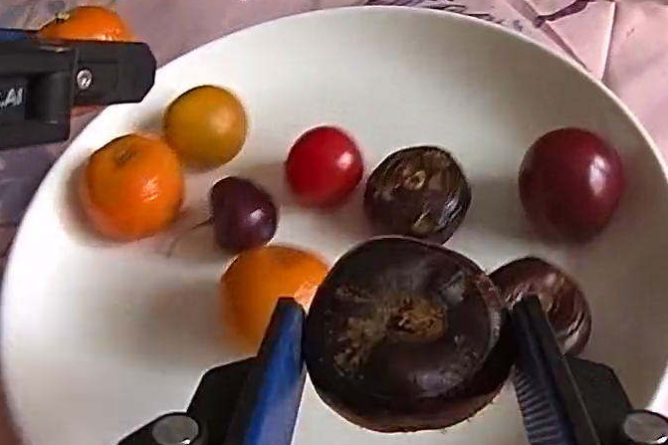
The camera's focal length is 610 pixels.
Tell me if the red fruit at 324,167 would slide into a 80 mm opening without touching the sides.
Yes
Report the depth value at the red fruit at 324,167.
~231 mm
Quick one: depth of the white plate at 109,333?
~210 mm
